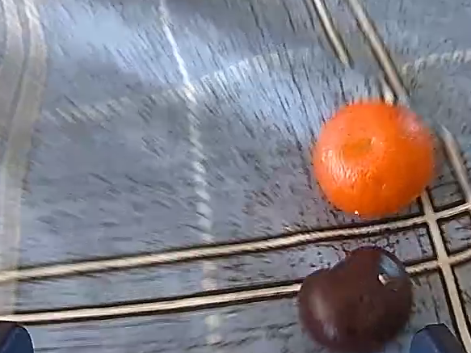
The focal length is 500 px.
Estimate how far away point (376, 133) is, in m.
0.14
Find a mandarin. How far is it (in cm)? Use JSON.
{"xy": [375, 156], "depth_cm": 13.5}
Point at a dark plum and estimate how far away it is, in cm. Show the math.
Pixel: (355, 298)
Opposite edges: (307, 335), (408, 274)
Size in pixels = sqrt((408 - 307)^2 + (335 - 274)^2) = 118 px
Physical size: about 3.1 cm
Depth = focal length * physical size / size in pixels = 500 * 3.1 / 118 = 13.1 cm
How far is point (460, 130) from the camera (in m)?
0.16
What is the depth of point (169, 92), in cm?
19.6
